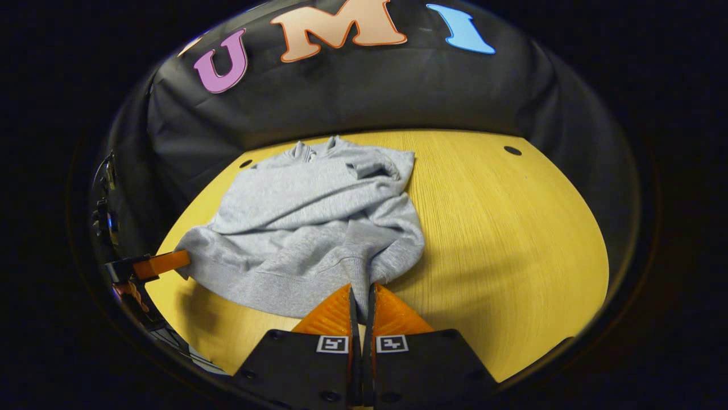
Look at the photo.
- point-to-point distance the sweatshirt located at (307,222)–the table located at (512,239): 29.2 cm.
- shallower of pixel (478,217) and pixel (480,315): Pixel (480,315).
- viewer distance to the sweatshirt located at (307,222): 24.7 cm.
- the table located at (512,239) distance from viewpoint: 18.9 cm.
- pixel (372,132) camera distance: 51.2 cm.
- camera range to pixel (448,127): 47.8 cm.
